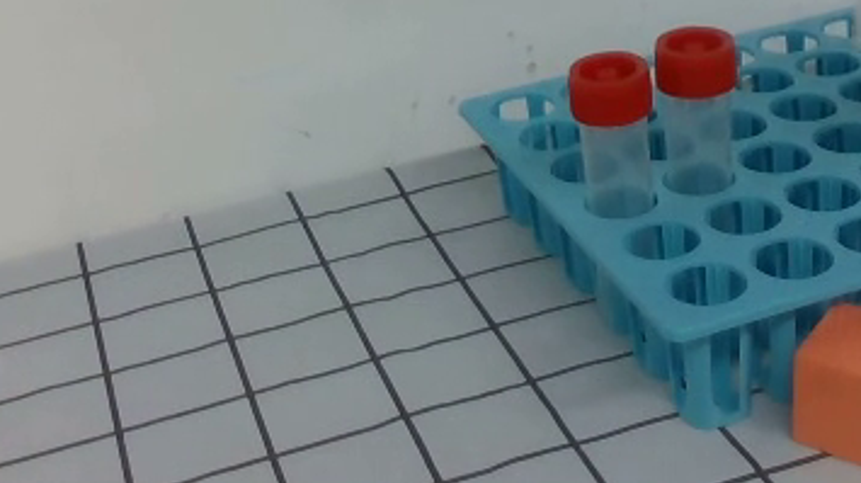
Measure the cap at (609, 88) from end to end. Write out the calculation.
True size ~ 2.8 cm
Opposite edges: (571, 88), (651, 88)
Size in the image = 651 - 571 = 80 px
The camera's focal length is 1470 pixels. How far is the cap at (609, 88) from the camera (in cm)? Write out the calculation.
Distance = focal length * true size / size in the image = 1470 * 2.8 / 80 = 51.5 cm
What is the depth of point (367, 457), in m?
0.503
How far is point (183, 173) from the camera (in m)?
0.673
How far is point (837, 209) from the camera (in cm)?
55.3
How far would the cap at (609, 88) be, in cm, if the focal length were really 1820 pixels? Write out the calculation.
Distance = focal length * true size / size in the image = 1820 * 2.8 / 80 = 63.7 cm
